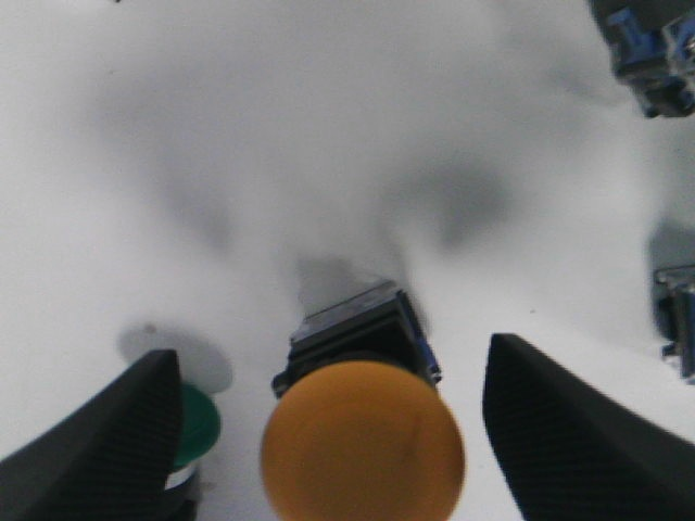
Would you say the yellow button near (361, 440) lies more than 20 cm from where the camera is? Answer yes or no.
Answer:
No.
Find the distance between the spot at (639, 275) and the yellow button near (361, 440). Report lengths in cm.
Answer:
11.7
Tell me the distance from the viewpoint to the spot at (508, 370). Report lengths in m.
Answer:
0.104
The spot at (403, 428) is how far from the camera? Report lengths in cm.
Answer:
9.8
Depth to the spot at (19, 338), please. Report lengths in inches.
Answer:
7.6
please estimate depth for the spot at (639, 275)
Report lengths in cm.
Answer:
17.0
